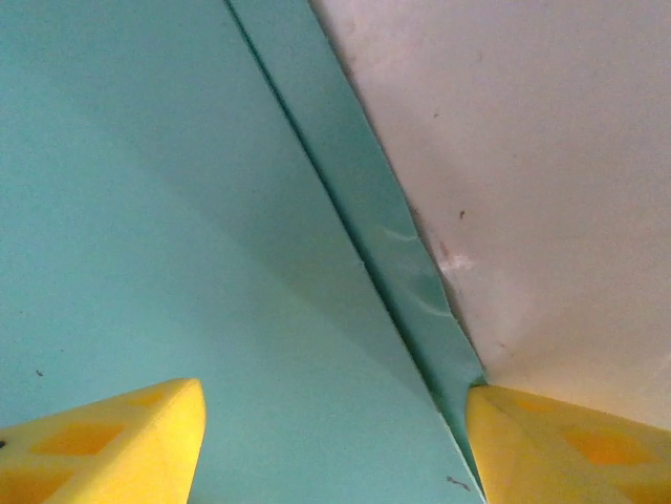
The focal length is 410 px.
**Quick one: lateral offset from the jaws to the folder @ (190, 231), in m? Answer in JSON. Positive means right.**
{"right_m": -0.036}

